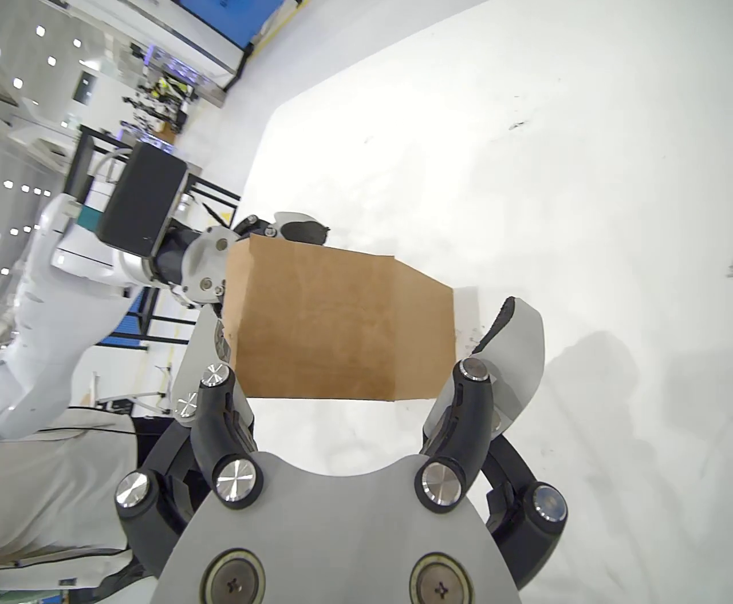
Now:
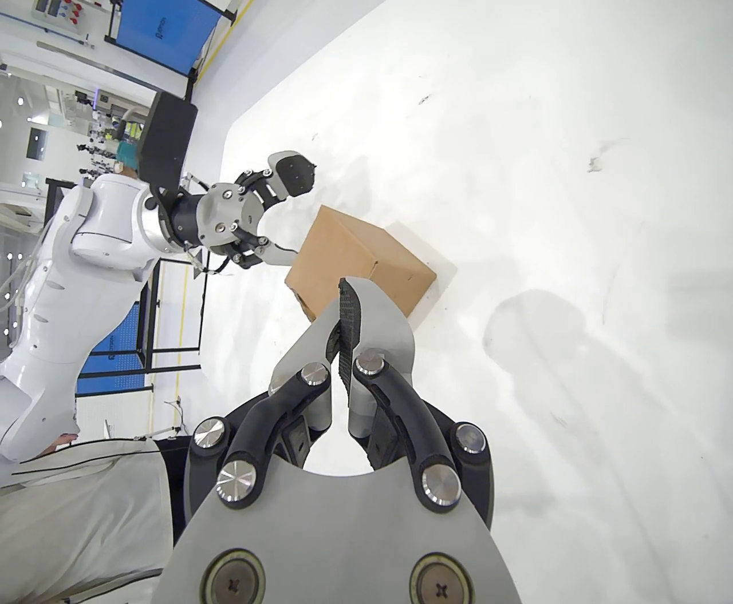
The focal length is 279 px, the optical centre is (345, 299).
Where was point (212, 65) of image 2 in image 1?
[269, 44]
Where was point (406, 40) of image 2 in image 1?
[503, 52]
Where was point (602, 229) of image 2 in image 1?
out of view
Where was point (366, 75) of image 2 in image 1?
[444, 83]
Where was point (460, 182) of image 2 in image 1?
[543, 236]
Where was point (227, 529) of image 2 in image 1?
on the gripper
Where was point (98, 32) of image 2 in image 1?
out of view
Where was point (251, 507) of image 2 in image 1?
on the gripper
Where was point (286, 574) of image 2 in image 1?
on the gripper
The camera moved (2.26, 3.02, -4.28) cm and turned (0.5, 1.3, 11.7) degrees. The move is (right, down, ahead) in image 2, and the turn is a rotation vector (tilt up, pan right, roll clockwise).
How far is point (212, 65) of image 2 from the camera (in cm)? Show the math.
Match in image 1: (269, 44)
Lens distortion: too large to triangulate
Depth by eye ≈ 304.4 cm
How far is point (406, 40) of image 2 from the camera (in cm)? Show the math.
Match in image 1: (503, 52)
Lens distortion: too large to triangulate
Depth by eye ≈ 26.3 cm
